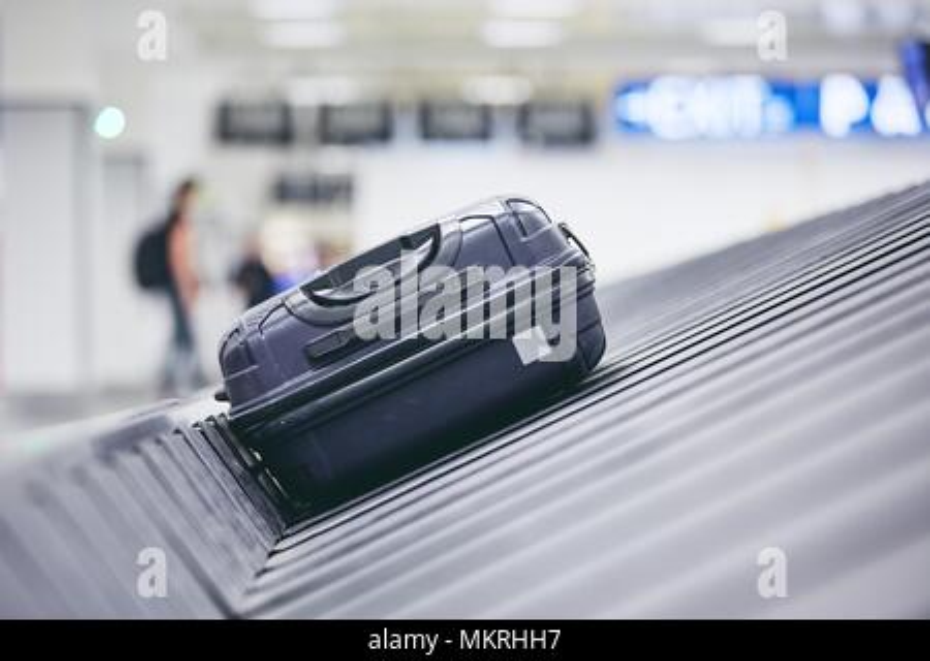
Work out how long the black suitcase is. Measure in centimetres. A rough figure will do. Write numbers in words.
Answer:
Sixty-six centimetres
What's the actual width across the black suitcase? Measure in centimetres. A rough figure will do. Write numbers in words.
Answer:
Thirty-six centimetres
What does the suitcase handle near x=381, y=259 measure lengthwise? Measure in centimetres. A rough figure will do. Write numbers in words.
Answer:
Twenty-five centimetres
